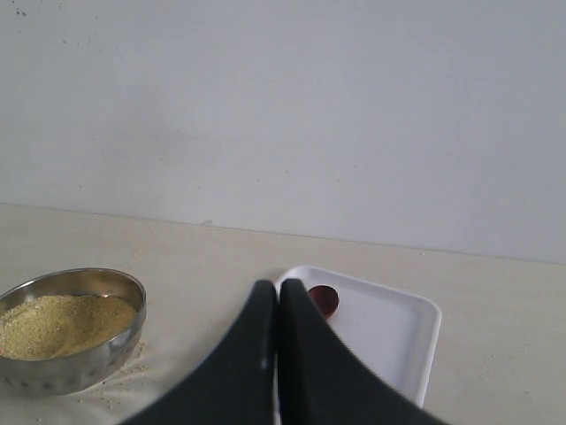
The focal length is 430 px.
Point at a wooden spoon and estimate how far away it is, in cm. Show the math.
Pixel: (325, 300)
Edge pixels: (318, 285), (334, 311)
Size in the image = √((334 − 318)² + (311 − 285)²) = 31 px
Physical size ≈ 3.7 cm
Depth = focal length × physical size ÷ size in the image = 430 × 3.7 ÷ 31 = 51.3 cm
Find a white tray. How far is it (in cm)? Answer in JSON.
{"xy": [389, 332], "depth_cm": 48.0}
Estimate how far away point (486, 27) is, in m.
0.542
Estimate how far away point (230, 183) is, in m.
0.697
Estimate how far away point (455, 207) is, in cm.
64.6
